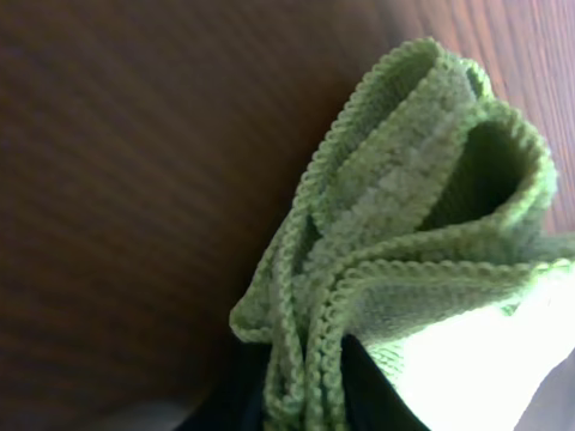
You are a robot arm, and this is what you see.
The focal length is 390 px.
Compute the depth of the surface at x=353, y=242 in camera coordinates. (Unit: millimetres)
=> It's roughly 85 mm from the lens.
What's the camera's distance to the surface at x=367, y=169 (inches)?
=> Close to 3.4 in.
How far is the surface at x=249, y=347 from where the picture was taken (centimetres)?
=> Close to 8.6 cm.
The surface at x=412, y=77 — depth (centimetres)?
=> Roughly 8.8 cm from the viewpoint.
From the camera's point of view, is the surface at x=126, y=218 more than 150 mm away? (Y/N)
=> N
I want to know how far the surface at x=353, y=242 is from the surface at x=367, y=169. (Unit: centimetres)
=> It comes to 1.6 cm.
